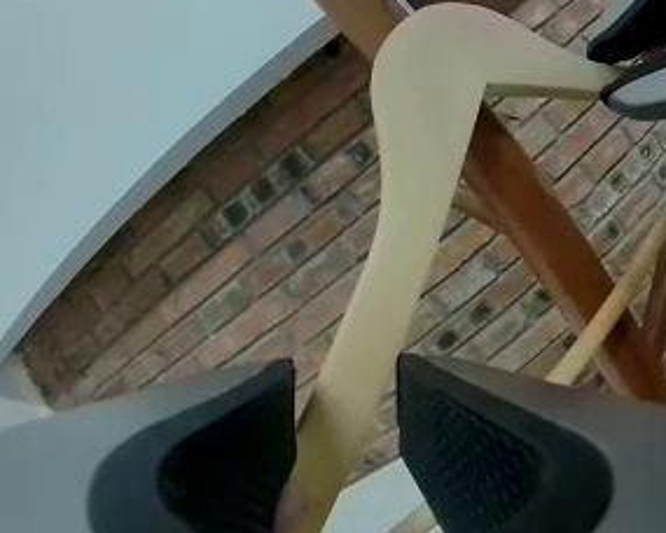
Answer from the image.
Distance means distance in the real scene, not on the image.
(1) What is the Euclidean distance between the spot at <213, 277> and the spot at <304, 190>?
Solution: 233 mm
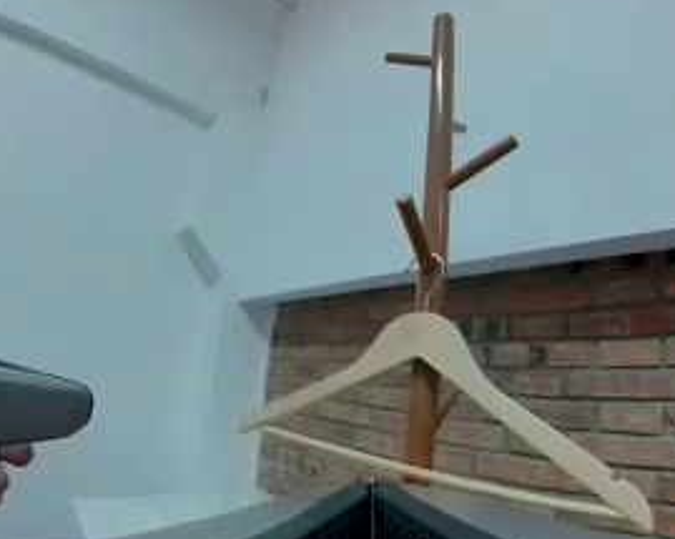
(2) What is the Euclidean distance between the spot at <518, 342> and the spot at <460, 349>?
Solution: 455 mm
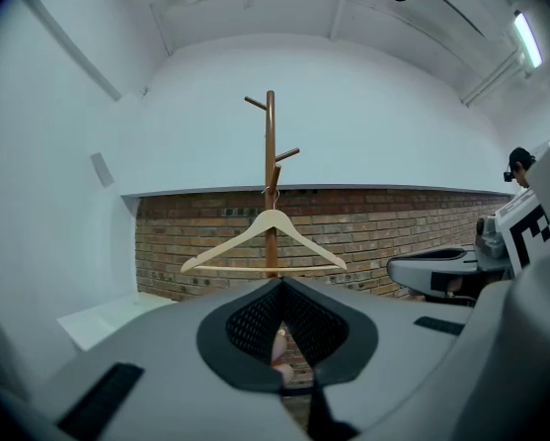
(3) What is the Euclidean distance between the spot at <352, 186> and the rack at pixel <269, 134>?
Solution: 551 mm
